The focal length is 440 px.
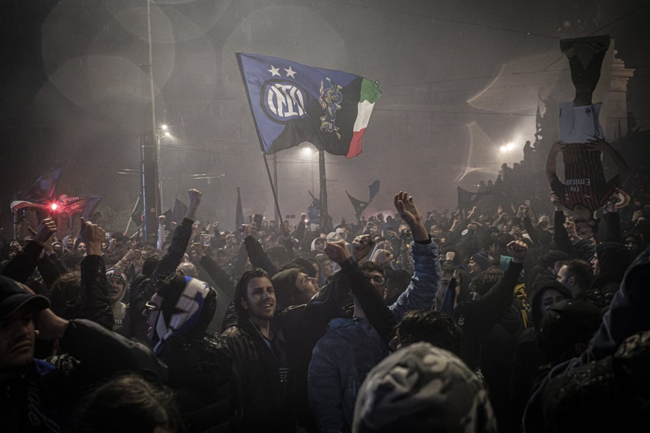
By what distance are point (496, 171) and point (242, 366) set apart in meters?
63.1

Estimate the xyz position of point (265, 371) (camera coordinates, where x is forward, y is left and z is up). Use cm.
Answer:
(326, 44, -114)

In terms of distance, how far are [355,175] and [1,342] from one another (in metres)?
59.3

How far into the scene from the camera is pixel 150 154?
10.9m

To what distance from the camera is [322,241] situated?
991 centimetres

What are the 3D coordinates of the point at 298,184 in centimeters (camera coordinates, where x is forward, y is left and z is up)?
(5931, 357, 425)

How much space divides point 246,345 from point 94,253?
4.48 ft

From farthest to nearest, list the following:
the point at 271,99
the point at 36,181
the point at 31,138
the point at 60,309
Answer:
the point at 31,138, the point at 36,181, the point at 271,99, the point at 60,309

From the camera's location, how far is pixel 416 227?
129 inches

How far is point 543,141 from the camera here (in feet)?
118

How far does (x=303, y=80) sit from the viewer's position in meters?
9.75

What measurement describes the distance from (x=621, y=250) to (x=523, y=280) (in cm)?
122

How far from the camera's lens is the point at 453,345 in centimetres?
250

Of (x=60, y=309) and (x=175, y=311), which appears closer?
(x=175, y=311)

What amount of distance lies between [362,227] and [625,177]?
11634 millimetres

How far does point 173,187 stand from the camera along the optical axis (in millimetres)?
55906

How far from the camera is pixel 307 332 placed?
349 cm

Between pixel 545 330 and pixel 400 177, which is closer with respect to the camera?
pixel 545 330

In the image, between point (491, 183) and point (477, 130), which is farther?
point (477, 130)

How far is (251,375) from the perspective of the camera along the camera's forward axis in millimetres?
3178

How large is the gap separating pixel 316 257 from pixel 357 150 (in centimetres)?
443

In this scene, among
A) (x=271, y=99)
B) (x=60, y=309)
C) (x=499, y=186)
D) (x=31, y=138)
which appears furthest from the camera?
(x=31, y=138)

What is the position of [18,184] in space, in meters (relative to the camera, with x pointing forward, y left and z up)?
(30.64, 21.20, 2.24)
